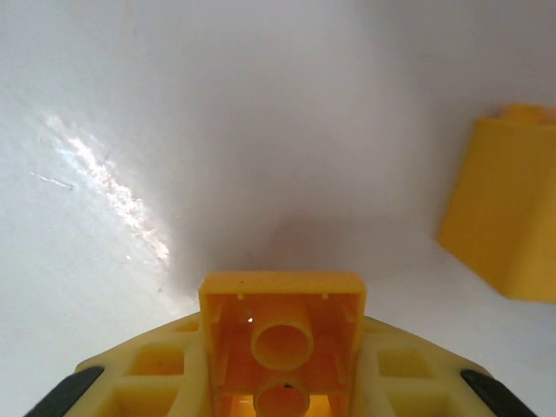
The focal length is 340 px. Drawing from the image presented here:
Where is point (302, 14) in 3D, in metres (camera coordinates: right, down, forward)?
(0.006, -0.046, 0.081)

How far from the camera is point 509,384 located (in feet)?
0.431

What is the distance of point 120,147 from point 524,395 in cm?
17.2

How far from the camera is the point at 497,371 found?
128 mm

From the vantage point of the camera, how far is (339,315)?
3.03 inches

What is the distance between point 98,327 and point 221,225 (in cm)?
5.2

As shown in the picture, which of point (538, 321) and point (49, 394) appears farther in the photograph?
point (538, 321)

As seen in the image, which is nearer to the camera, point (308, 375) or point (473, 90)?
point (308, 375)

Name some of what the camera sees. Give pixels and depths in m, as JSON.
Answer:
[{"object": "loose lego", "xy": [512, 208], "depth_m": 0.078}]

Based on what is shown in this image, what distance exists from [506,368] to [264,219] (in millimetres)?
112

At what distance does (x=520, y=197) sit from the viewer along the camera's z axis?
7.6cm

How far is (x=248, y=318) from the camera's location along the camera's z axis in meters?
0.079

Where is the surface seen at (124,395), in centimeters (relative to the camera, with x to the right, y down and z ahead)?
(-2.5, 3.1, 5.5)

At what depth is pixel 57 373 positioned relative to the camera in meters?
0.111

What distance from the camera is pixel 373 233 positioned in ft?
0.338

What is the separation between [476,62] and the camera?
0.290 ft

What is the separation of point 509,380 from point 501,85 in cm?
11.1
